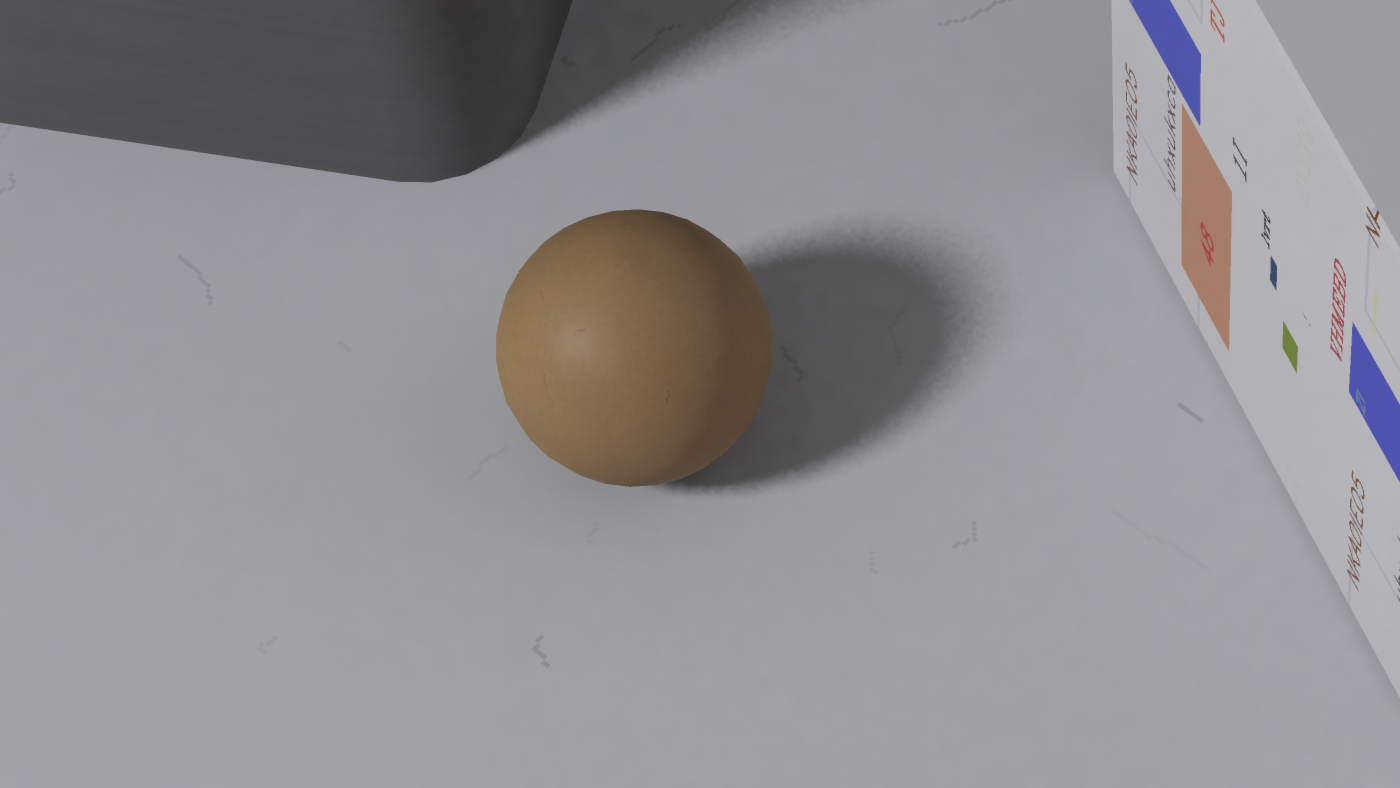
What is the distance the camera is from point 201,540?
2.490ft

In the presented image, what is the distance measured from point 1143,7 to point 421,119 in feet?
0.406

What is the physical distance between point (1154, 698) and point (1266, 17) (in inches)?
4.40

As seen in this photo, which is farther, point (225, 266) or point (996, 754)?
point (225, 266)

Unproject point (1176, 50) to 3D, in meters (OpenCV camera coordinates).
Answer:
(0.071, -0.052, 0.725)

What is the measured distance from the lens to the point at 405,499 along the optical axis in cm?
76.0

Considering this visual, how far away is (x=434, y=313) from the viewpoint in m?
0.782

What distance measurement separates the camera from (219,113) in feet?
2.607

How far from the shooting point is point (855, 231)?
0.785m

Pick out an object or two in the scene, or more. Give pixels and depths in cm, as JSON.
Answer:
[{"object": "ball", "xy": [634, 347], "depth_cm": 72.6}]

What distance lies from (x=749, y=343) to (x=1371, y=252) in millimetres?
113

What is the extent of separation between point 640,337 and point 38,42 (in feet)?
0.421

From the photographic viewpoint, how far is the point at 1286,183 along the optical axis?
69.1 centimetres

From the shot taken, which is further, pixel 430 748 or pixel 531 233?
pixel 531 233

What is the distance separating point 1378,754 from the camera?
0.719 m

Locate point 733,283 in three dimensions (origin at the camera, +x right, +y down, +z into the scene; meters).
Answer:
(0.005, -0.017, 0.736)

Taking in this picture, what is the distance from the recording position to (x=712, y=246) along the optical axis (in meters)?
0.739
